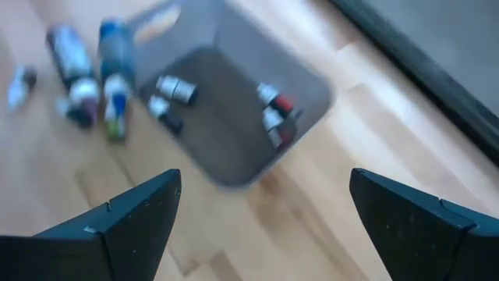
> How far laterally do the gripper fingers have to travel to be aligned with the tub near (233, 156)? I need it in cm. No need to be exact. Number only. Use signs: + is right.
-3
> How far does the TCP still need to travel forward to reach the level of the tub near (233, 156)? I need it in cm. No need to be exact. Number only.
17
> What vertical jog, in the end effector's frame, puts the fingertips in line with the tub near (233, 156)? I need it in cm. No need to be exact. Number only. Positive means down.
6
